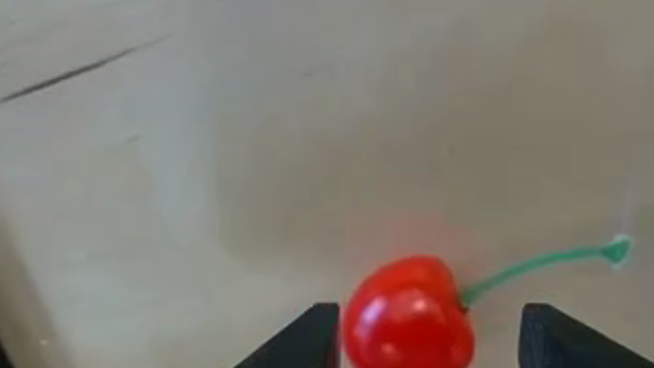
Question: How close are the fingertips to the cherry at pixel 409,324, distance-wise?
Answer: about 1.3cm

